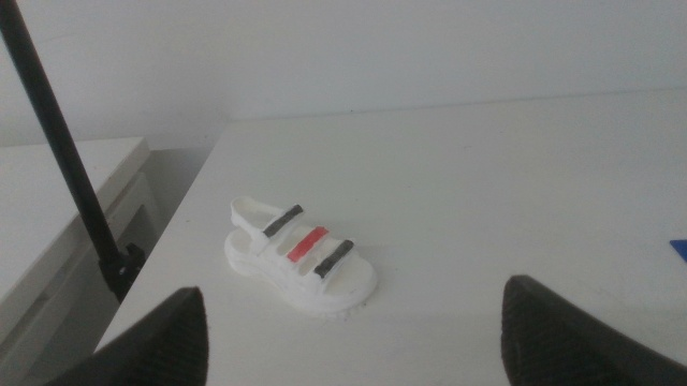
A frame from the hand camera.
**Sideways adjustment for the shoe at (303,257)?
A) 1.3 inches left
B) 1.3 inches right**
A

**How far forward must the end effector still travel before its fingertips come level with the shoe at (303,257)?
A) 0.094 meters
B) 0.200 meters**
B

